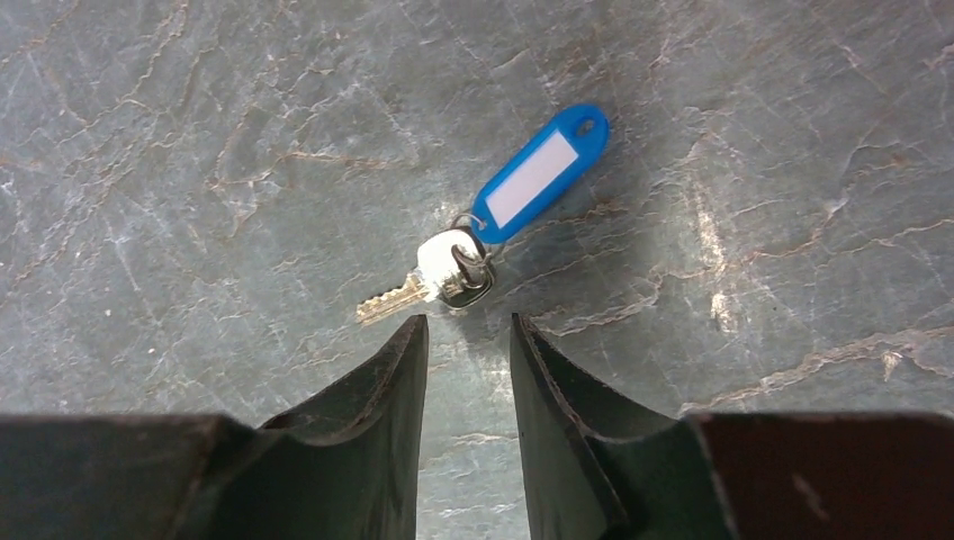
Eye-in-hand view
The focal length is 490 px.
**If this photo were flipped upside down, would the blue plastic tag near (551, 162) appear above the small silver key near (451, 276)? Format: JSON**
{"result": "no"}

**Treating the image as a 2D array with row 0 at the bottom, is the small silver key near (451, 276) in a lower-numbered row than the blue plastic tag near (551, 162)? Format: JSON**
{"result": "yes"}

